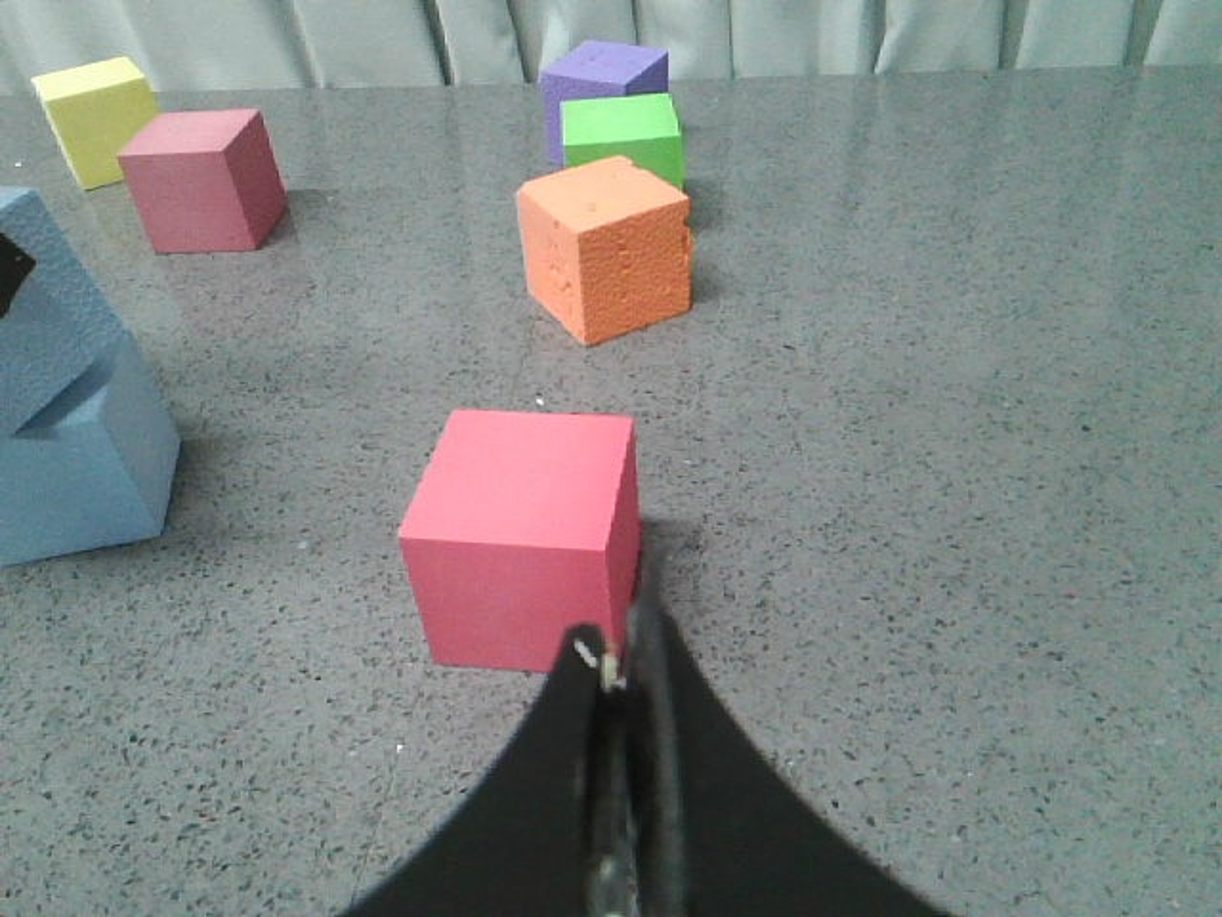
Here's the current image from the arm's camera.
Filling the blank in 'the plain blue block at pixel 86,469 is to the ___ of the notched block at pixel 604,224', which word makes it true, left or right? Format: JSON

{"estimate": "left"}

To spot the plain blue block at pixel 86,469 near the beginning of an edge-to-edge sweep of the photo, should the sweep begin at the right or left edge? Format: JSON

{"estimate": "left"}

